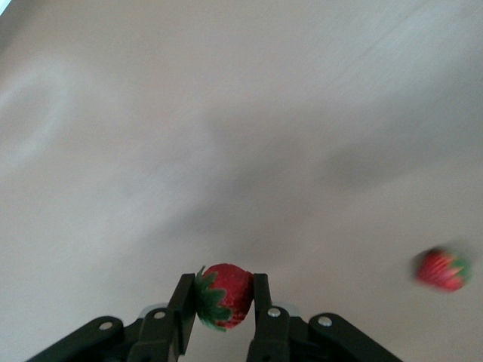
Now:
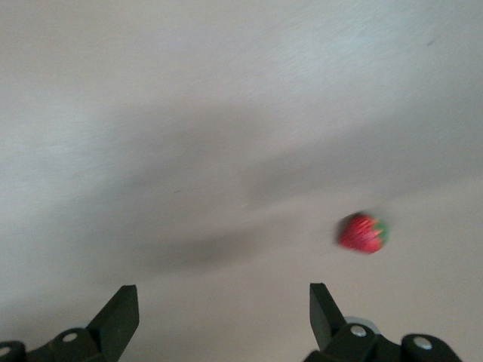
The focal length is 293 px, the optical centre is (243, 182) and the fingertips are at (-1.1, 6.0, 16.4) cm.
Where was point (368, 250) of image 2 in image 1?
[449, 287]
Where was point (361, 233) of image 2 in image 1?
[438, 271]
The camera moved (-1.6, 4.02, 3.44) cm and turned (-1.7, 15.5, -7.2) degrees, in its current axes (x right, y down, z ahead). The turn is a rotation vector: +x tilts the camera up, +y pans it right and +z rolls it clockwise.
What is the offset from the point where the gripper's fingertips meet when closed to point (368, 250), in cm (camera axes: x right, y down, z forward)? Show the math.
Match in image 1: (449, 287)
Lens distortion: small
With the camera's turn undone = (449, 287) rotated by (1.7, -15.5, 7.2) degrees = (335, 282)
Shift in x = 335 - 368 = -33 px
Pixels from centre = 335 - 243 = 92 px
Depth = (focal length * move right - pixels from centre * move ahead) / shift = (293 * (-1.6) - 92 * 3.44) / (-33) = (-468.8 - 316.48) / (-33) = -785.28 / (-33) = 23.8 cm
Right of the camera ≈ 10.3 cm
Down from the camera ≈ 5.6 cm
Offset = (right, down, depth) - fingertips = (10.3, 5.6, 23.8) - (-1.1, 6.0, 16.4) = (11.4, -0.4, 7.4) cm
Would the fingertips close on that exact spot? no
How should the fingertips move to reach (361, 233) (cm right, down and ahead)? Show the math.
Match in image 1: (438, 271)
Lens distortion: small
With the camera's turn undone = (438, 271) rotated by (1.7, -15.5, 7.2) degrees = (328, 268)
Shift in y = 268 - 233 = 35 px
Pixels from centre = 268 - 182 = 86 px
Depth = (focal length * move down - pixels from centre * move ahead) / shift = (293 * 4.02 - 86 * 3.44) / 35 = (1177.86 - 295.84) / 35 = 882.02 / 35 = 25.2 cm
Right of the camera = (x - centre x) * depth / focal length = (361 - 243) * 25.2 / 293 = 10.1 cm
Down from the camera = (y - centre y) * depth / focal length = (233 - 182) * 25.2 / 293 = 4.4 cm
Offset = (right, down, depth) - fingertips = (10.1, 4.4, 25.2) - (-1.1, 6.0, 16.4) = (11.2, -1.6, 8.8) cm
Would the fingertips close on that exact spot? no
